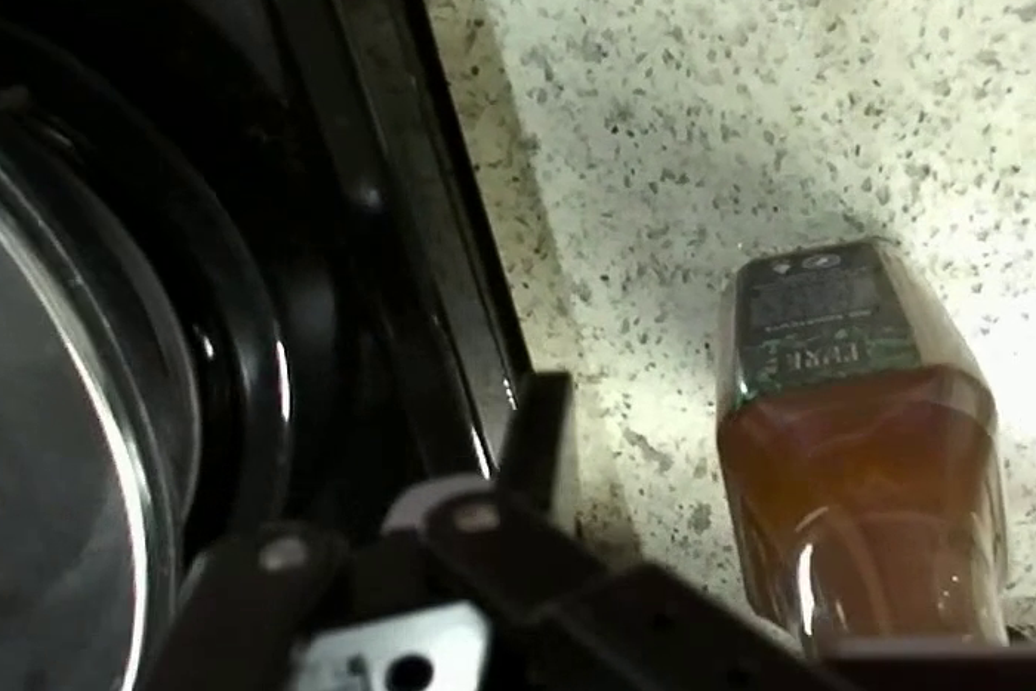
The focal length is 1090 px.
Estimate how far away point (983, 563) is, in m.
0.21
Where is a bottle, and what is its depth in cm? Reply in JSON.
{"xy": [860, 468], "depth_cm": 22.2}
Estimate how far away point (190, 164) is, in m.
0.30
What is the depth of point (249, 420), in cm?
31.9
